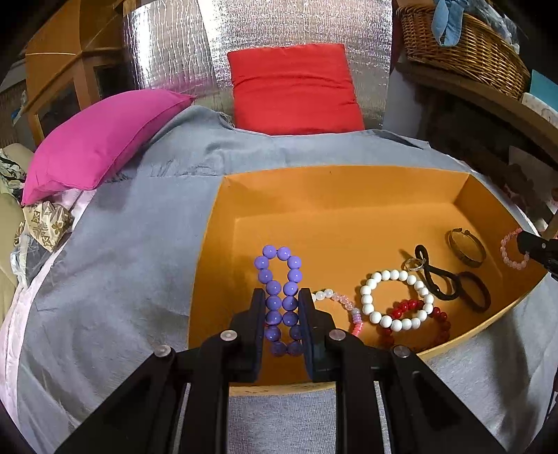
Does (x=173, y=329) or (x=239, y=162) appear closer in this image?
(x=173, y=329)

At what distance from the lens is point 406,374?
0.05 metres

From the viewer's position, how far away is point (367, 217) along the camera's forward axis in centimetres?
24.6

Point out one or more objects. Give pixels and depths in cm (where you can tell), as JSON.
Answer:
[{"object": "pink pillow", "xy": [100, 139]}, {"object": "red pillow", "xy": [296, 86], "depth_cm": 52.4}, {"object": "wicker basket", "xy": [468, 45]}, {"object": "ring", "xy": [414, 265]}, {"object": "bronze bangle", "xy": [466, 247]}, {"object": "red bead bracelet", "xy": [439, 321]}]

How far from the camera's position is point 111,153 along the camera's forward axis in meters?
0.22

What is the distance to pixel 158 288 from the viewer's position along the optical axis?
19.6 cm

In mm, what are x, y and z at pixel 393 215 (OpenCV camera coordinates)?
(146, -31, 245)

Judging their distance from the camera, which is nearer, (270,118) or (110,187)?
(110,187)

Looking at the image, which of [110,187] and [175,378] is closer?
[175,378]

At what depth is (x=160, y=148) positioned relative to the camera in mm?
345

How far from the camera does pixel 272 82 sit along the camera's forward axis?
1.724 ft

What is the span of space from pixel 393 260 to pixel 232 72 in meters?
0.73

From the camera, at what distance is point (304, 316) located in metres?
0.09

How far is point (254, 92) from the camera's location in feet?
1.74

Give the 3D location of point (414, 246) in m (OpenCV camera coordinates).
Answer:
(0.153, 0.007, 0.209)

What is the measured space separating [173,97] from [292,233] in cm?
44.2

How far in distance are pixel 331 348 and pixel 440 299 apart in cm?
15.7

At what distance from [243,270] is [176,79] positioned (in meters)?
0.79
